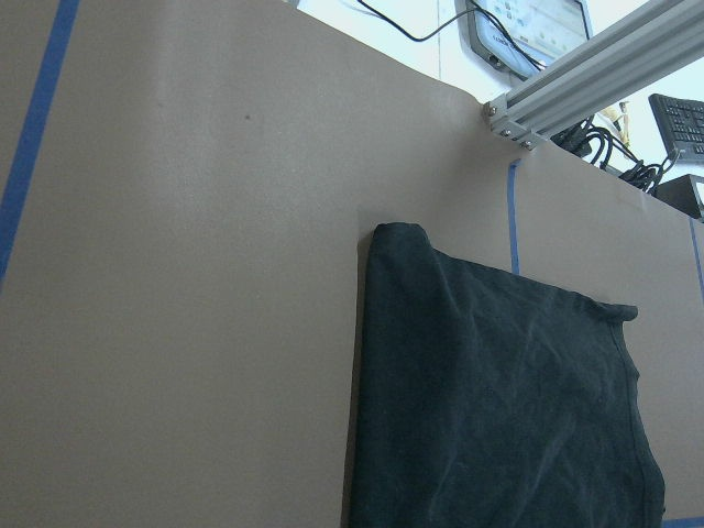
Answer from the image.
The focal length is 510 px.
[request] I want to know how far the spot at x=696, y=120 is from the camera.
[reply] around 112.5 centimeters
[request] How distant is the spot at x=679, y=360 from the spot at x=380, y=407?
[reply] around 46.3 centimeters
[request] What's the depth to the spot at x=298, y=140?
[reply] around 38.2 centimeters
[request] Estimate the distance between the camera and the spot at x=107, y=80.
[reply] around 31.2 centimeters
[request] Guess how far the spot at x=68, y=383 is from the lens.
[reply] around 26.0 centimeters
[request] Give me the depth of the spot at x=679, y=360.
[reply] around 62.0 centimeters
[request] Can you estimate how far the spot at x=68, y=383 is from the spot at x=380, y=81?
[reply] around 33.5 centimeters
